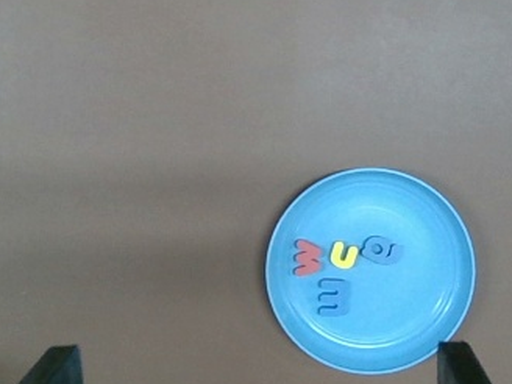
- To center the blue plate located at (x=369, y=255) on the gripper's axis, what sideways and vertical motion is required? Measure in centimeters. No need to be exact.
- 8 cm right and 11 cm down.
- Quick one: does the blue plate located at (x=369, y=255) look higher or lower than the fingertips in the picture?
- Higher.
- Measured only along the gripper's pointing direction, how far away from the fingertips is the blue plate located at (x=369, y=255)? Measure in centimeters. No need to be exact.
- About 41 cm.
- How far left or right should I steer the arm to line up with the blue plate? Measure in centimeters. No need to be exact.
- 8 cm right.
